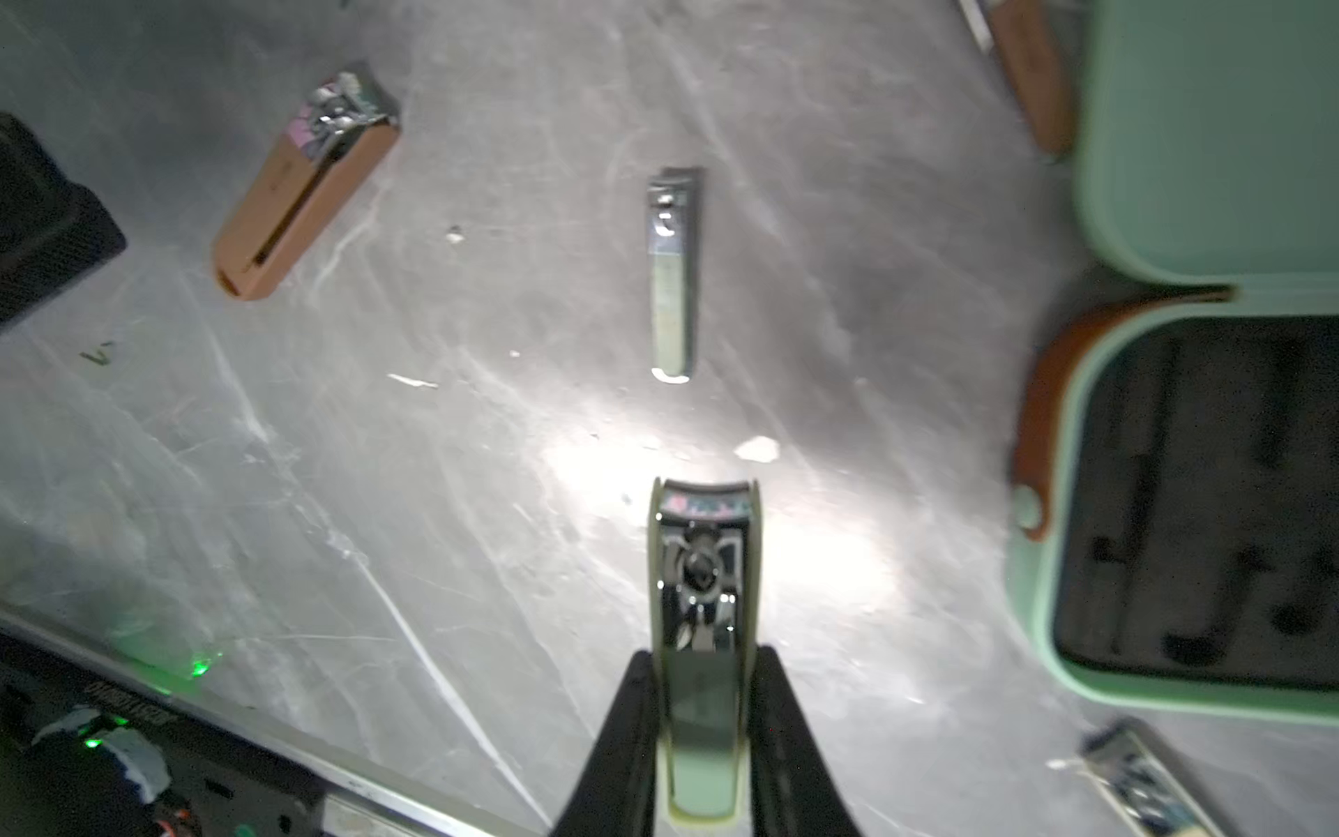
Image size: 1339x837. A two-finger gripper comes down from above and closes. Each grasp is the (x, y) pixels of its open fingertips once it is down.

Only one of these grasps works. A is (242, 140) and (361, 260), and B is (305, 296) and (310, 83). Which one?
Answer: A

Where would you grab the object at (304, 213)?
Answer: [[258, 149], [341, 257]]

